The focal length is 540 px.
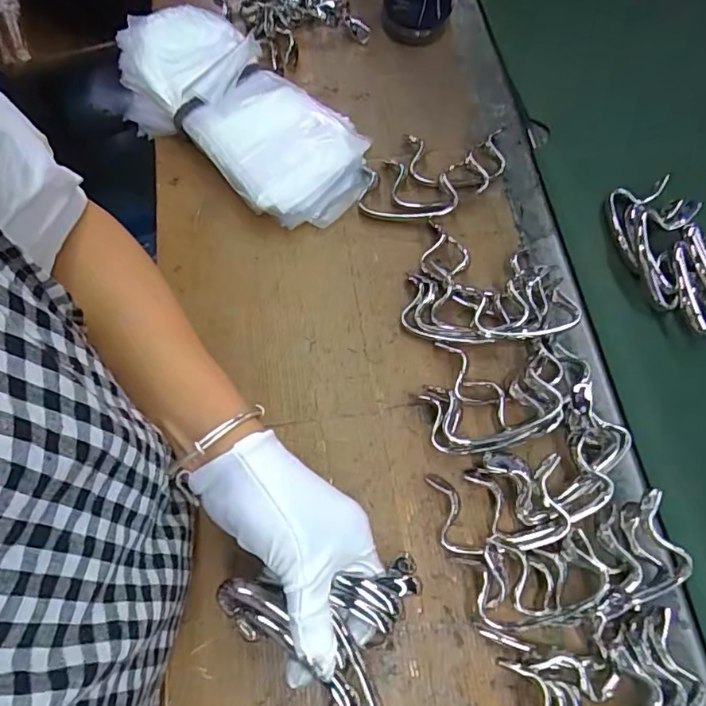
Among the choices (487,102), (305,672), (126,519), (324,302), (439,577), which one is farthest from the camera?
(487,102)

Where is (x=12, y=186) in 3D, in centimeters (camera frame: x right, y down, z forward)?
(-16.7, -8.1, 26.3)

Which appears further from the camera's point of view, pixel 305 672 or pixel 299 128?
pixel 299 128

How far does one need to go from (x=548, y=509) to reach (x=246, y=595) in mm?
208

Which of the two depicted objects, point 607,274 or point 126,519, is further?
point 607,274

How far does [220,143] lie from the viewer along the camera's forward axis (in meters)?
0.472

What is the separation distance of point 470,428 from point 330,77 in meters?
0.379

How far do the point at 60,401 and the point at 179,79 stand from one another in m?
0.398

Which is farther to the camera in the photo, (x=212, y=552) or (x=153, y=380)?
(x=212, y=552)

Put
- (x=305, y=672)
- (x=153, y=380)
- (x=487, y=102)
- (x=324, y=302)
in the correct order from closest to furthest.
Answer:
(x=305, y=672)
(x=153, y=380)
(x=324, y=302)
(x=487, y=102)

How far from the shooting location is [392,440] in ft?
1.326

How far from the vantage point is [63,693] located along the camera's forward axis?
0.631 ft

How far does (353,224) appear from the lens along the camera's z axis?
1.576ft

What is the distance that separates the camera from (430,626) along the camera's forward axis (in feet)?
1.171

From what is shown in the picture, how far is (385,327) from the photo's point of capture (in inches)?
17.39

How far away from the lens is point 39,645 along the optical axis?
0.644 ft

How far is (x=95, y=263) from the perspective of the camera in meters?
0.344

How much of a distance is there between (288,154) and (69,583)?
36.5cm

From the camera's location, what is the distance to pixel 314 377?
426 millimetres

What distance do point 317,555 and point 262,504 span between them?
4.1 cm

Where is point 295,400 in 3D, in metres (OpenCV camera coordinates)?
(-0.045, 0.037, 0.419)

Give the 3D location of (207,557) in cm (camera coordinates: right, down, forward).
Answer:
(-10.2, 14.3, 37.7)

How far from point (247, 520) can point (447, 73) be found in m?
0.466
